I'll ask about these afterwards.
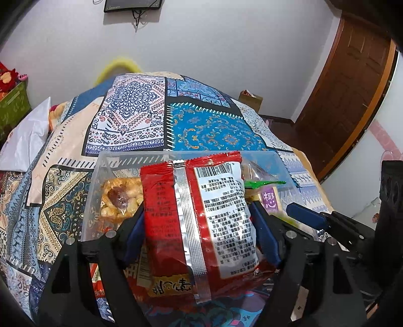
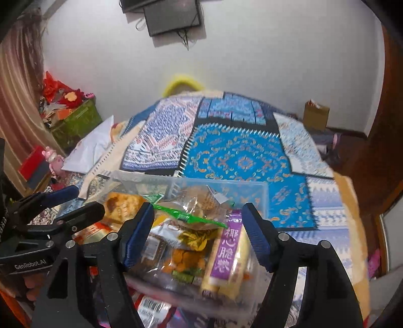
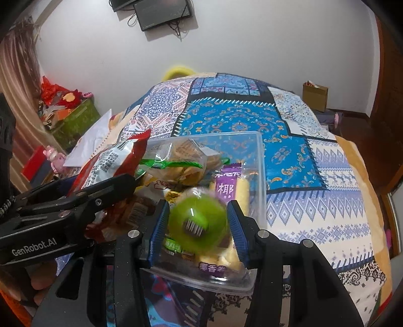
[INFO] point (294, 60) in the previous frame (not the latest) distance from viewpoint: 81.7 cm.
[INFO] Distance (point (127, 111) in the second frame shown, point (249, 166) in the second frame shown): 148.7 cm.
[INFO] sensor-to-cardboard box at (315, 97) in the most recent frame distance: 78.7 cm.
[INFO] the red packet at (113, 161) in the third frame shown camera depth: 12.3 cm.
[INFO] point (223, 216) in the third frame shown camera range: 11.4 cm.
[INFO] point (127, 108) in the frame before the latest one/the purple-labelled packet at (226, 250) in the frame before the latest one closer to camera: The purple-labelled packet at (226, 250) in the frame before the latest one.
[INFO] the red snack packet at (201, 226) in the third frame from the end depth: 8.5 cm.
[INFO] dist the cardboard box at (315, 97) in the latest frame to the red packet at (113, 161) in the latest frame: 123.4 cm.
